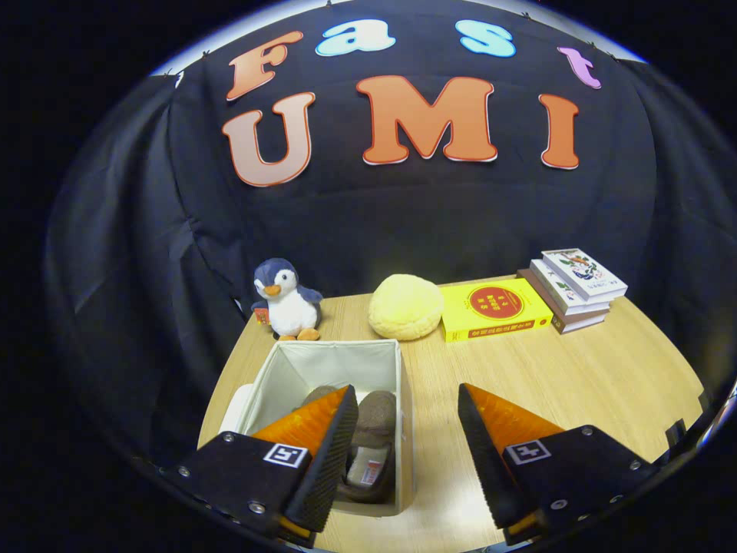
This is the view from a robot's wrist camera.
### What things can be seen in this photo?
There is a plush penguin, a round yellow cushion, a thick yellow book, a stack of other books, an open bin with brown shoes in it, a wooden table, two gripper fingers and big letters on a dark curtain.

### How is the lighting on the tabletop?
Bright and clear

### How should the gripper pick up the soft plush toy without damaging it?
Close the jaws gently around its body and lift it slowly.

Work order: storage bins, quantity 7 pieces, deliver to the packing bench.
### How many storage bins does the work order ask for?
The work order asks for 7 pieces.

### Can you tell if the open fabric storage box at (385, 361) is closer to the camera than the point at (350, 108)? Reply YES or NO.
YES

